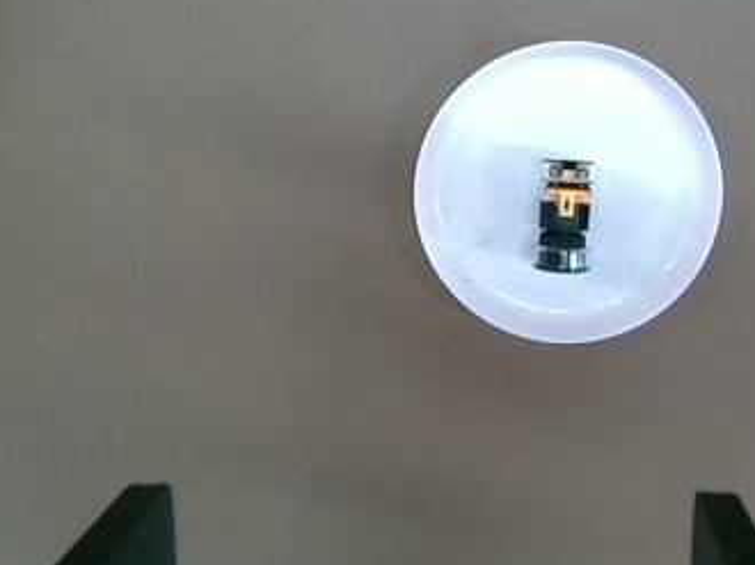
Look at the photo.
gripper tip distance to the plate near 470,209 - 15.2 inches
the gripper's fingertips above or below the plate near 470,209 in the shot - below
